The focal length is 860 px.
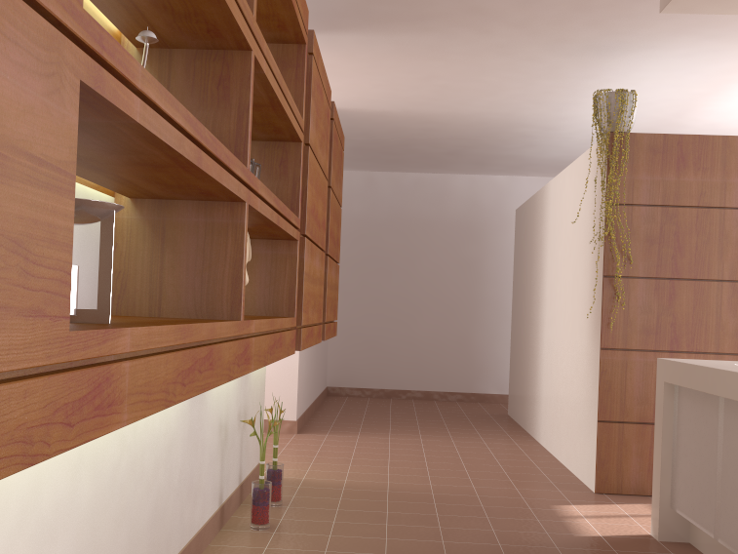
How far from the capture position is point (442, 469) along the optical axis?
17.4ft

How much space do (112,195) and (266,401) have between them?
15.6 ft

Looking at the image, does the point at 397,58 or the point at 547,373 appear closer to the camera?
the point at 397,58

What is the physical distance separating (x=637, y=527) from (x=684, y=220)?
1.74 meters

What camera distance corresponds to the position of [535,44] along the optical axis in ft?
16.2

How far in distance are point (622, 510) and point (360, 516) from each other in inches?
54.2

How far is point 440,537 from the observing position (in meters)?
3.68

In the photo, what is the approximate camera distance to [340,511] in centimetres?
408

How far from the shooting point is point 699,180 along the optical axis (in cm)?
481

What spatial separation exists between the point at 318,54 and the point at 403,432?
4038 millimetres

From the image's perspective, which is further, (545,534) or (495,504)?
(495,504)

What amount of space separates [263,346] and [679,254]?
323 centimetres

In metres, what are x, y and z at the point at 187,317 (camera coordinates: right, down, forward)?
(-0.41, 0.09, 1.93)

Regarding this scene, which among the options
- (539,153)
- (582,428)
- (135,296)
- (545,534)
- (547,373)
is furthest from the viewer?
(539,153)

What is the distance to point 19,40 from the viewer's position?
76 cm

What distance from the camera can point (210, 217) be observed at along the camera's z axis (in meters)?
1.94

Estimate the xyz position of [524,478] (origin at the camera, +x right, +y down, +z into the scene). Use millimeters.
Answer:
(920, 1196, 5122)

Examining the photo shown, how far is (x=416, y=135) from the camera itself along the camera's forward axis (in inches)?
298

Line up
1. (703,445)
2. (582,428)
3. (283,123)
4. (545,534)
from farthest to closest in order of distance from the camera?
(582,428)
(545,534)
(703,445)
(283,123)

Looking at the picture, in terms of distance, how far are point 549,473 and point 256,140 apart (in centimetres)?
323

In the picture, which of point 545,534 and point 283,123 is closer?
point 283,123

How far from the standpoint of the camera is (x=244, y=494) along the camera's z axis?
4215mm

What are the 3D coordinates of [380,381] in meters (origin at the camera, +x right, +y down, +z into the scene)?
(0.13, 1.16, 9.51)
